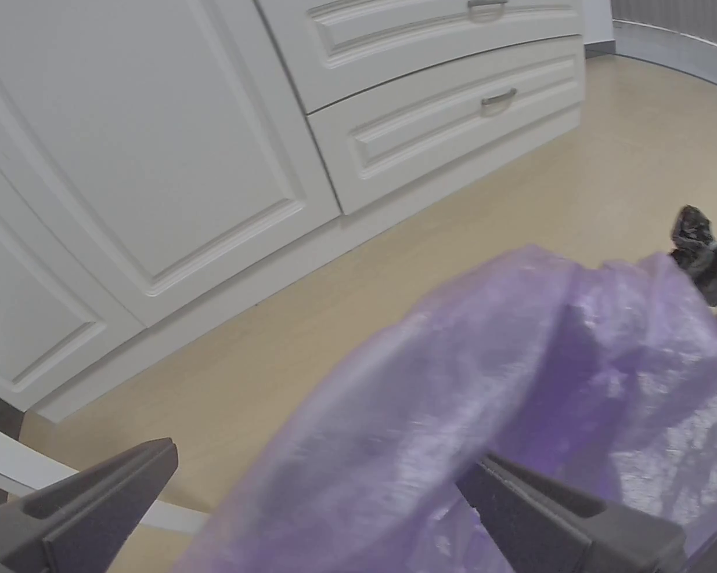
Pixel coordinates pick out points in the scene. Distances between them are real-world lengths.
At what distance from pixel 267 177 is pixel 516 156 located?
0.592 meters

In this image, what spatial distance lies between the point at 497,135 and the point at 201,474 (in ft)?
2.670

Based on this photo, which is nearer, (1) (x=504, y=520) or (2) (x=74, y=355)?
(1) (x=504, y=520)

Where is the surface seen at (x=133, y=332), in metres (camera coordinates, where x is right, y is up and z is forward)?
(-0.390, -0.078, 0.431)

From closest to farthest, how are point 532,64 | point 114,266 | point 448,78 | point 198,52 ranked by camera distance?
1. point 198,52
2. point 114,266
3. point 448,78
4. point 532,64

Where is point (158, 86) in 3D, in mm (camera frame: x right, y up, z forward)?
(-236, 254, 279)

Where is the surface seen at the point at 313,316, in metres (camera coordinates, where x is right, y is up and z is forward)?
(-0.074, -0.049, 0.490)

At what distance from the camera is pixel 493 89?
518 millimetres

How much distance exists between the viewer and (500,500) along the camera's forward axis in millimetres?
65

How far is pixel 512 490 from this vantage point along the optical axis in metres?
0.062

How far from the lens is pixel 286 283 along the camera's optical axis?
551 mm

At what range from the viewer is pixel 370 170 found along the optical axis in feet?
1.630

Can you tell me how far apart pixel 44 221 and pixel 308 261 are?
0.437 m

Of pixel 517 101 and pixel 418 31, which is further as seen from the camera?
pixel 517 101

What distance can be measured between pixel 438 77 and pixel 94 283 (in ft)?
2.158

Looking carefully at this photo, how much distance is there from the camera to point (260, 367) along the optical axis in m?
0.442

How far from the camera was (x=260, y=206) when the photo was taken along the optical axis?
0.440m

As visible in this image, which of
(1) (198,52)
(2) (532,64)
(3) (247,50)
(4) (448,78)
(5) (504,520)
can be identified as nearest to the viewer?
(5) (504,520)

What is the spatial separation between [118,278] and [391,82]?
0.526 meters

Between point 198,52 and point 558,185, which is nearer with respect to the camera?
point 198,52

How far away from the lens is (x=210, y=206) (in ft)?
1.309

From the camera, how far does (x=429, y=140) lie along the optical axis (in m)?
0.521

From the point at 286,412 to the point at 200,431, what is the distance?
145 millimetres
